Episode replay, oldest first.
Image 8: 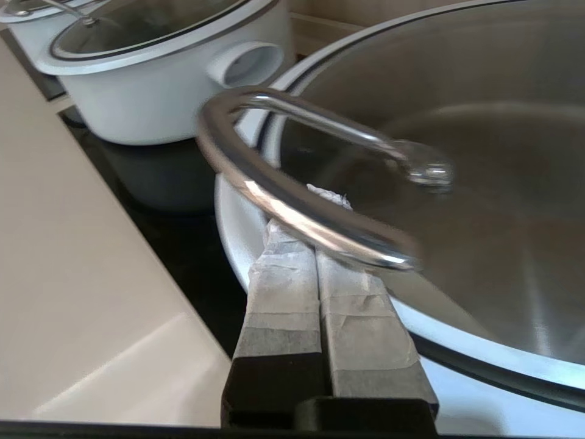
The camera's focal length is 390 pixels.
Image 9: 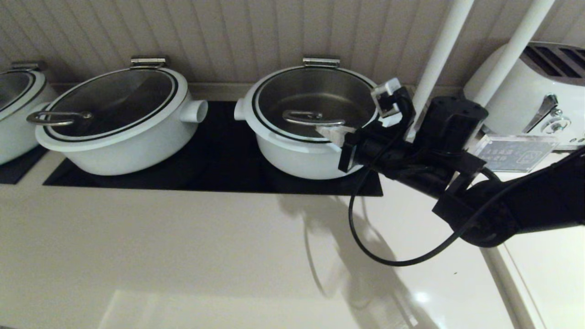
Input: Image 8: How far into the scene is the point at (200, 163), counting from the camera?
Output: 0.453 m
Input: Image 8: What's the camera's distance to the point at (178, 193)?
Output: 0.417 m
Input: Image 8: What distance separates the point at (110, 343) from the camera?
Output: 0.289 m
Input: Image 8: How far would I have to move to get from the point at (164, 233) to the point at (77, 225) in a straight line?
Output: 0.110 m
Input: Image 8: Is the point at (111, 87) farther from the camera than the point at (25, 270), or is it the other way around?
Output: the point at (111, 87)
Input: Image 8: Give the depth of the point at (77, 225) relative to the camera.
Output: 0.404 m
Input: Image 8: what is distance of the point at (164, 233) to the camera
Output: 0.371 m
